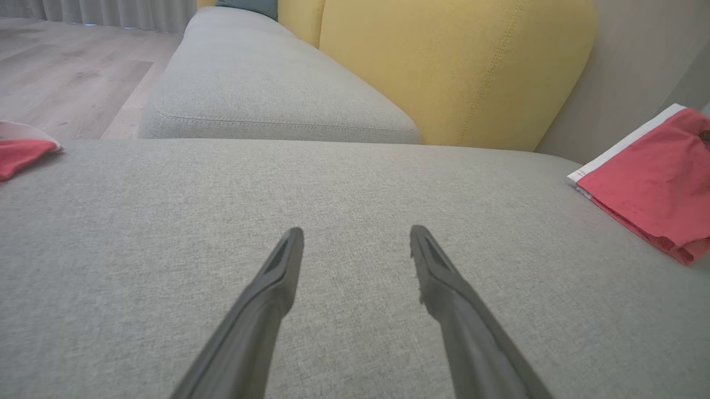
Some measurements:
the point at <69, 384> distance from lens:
0.10 m
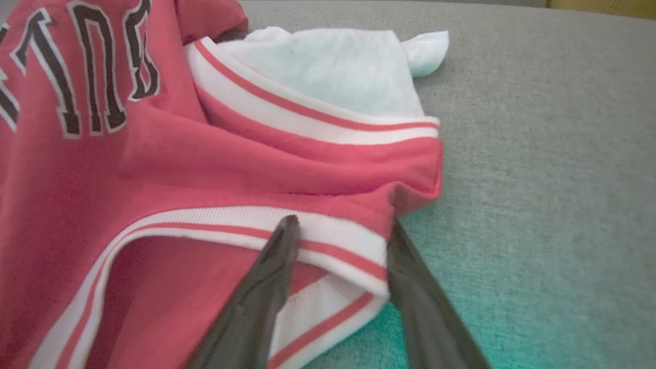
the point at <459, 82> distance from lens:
0.15 m
